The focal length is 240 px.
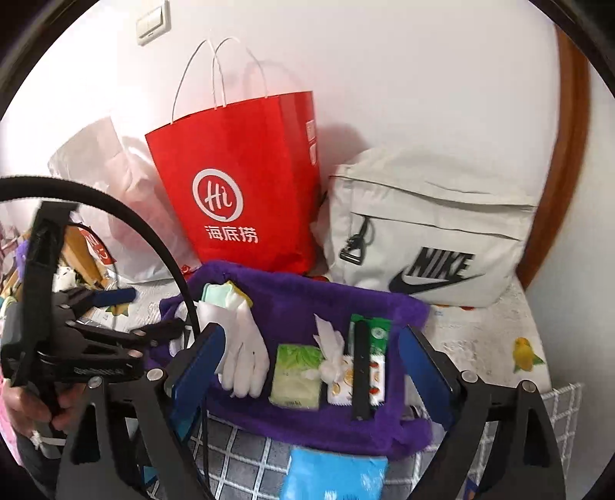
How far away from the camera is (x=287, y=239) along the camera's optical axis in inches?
12.84

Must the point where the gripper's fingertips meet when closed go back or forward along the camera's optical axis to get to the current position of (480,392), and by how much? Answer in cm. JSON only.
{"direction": "back", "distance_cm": 7.5}

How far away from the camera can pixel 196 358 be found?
7.6 cm

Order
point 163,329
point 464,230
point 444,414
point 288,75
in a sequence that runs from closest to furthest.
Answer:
point 444,414, point 163,329, point 464,230, point 288,75

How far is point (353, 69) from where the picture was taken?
0.275 m

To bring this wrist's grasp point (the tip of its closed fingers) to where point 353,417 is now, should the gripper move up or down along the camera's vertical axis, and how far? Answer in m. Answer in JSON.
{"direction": "down", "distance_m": 0.129}

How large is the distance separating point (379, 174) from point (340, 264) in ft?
0.428

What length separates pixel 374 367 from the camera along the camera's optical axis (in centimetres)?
24.7

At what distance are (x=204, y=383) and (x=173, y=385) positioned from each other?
20 mm

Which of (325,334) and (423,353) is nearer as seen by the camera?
(423,353)

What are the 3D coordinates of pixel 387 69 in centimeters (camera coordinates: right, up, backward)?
(11.8, 30.2, -26.5)

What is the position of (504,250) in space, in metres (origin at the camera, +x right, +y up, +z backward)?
(0.273, 0.016, -0.253)

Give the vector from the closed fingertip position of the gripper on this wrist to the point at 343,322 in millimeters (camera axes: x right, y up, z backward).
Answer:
(41, -45, -181)

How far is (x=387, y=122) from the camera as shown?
0.326 m

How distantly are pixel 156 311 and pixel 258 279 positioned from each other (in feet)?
0.686

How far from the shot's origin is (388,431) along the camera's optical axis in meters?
0.173

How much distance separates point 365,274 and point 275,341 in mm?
149

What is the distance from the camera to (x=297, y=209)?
29.7cm

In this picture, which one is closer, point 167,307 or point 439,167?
point 439,167

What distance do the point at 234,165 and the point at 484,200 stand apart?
329 millimetres

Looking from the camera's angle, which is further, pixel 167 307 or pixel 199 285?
pixel 199 285

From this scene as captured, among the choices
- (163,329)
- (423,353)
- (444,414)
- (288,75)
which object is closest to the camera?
(444,414)

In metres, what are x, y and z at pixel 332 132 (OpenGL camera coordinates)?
(0.034, 0.217, -0.354)

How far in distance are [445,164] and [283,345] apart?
0.335 metres

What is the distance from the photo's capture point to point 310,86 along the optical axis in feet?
1.002

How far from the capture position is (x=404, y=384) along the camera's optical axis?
0.686 ft

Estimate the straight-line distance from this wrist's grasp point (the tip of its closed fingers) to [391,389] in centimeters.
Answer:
15.7
